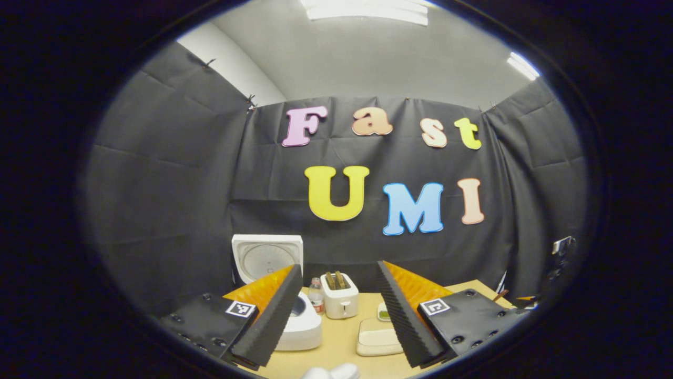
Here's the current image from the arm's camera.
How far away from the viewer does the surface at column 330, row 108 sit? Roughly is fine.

approximately 105 centimetres

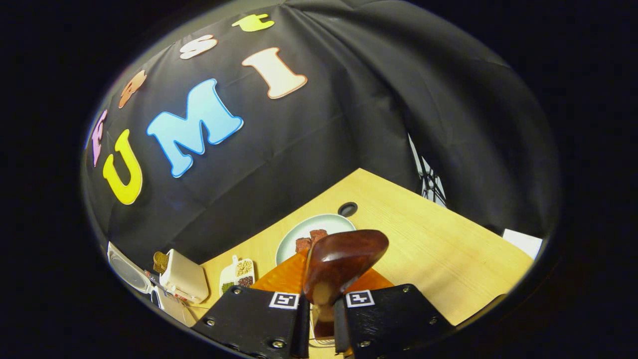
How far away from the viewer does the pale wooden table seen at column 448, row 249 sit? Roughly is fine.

approximately 19 centimetres

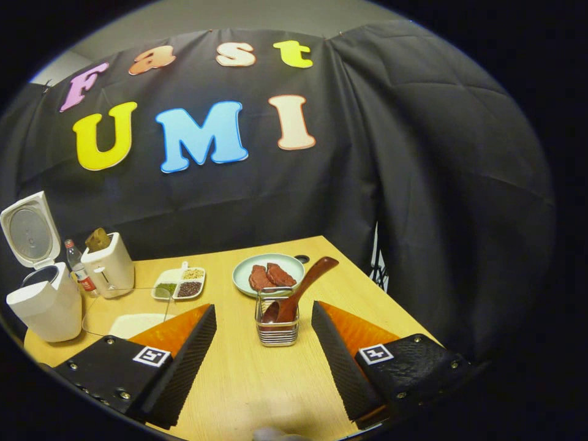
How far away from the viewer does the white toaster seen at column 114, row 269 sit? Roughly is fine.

approximately 35 centimetres

